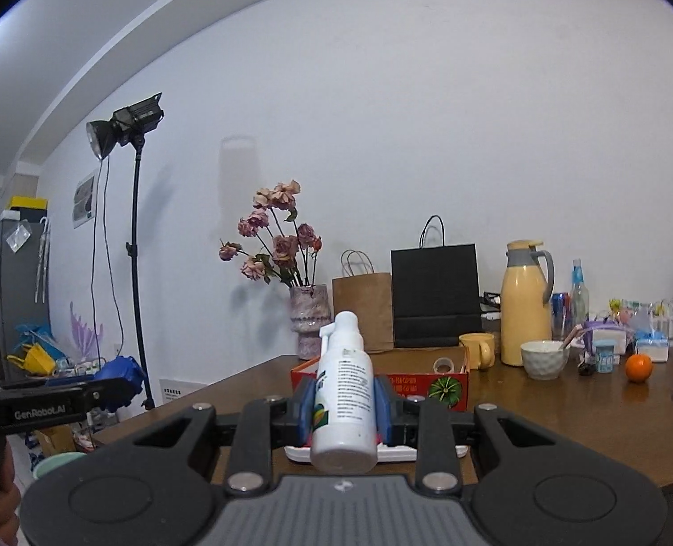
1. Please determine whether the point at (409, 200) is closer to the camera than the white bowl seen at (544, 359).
Nope.
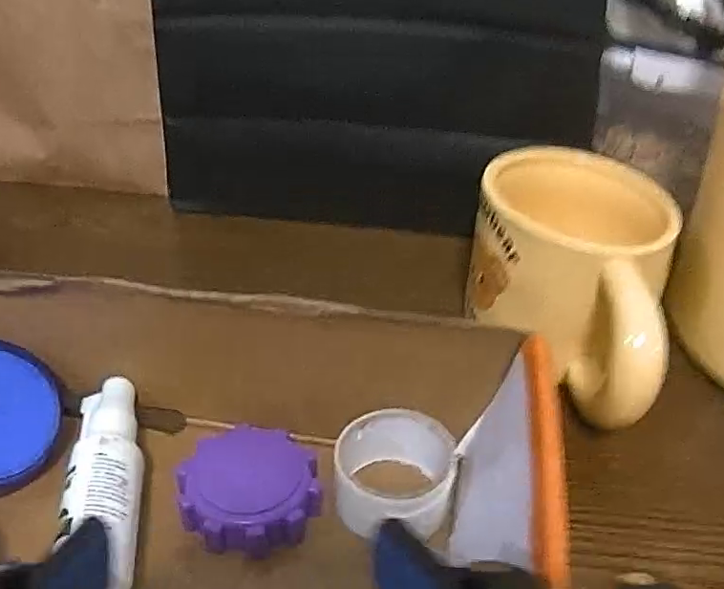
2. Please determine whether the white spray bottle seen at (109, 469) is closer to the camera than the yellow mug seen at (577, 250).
Yep.
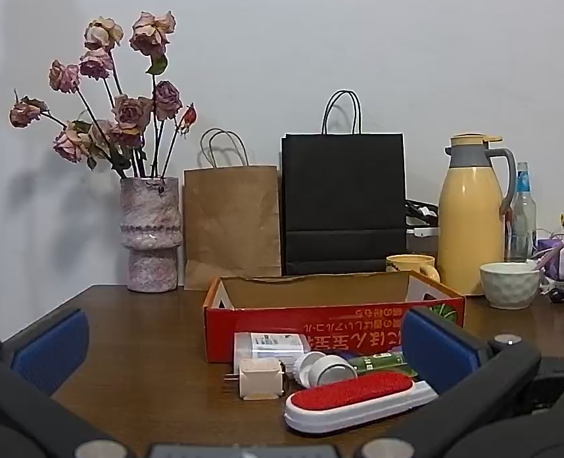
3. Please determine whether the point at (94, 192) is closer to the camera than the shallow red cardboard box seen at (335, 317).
Nope.
